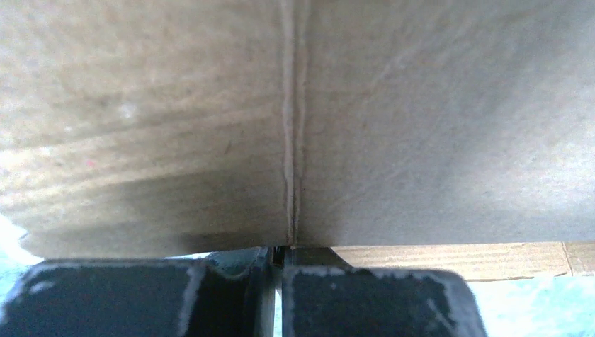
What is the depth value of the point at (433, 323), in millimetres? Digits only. 30
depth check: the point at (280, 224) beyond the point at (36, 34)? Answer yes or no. Yes
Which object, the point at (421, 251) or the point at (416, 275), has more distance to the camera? point at (421, 251)
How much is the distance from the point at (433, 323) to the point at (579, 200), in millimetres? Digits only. 73
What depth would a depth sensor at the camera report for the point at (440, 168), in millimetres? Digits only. 61
